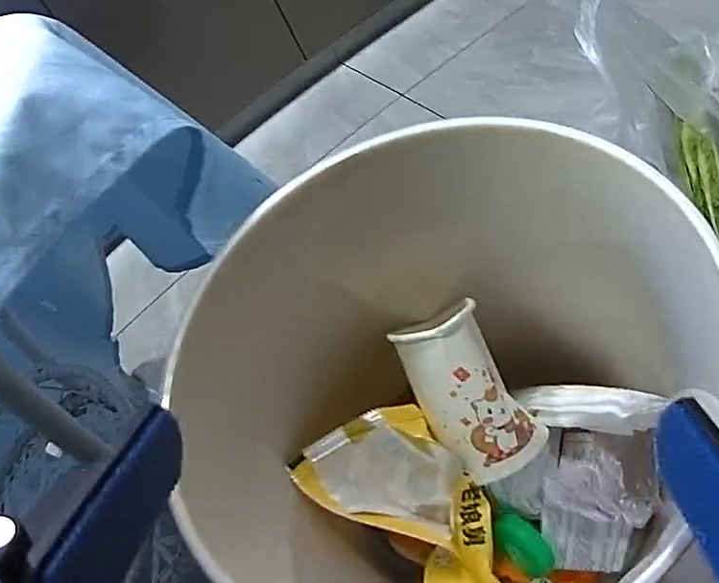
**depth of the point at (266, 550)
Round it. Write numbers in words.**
Twenty centimetres

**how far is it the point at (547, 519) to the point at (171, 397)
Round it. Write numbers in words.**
Eighteen centimetres

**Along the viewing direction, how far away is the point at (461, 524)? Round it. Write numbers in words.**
Twenty-six centimetres

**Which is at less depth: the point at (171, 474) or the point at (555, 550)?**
The point at (171, 474)

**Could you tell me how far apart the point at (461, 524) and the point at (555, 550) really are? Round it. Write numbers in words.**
Five centimetres

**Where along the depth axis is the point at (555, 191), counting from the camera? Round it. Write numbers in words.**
Twenty-two centimetres

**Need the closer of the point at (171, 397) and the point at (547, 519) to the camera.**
The point at (171, 397)

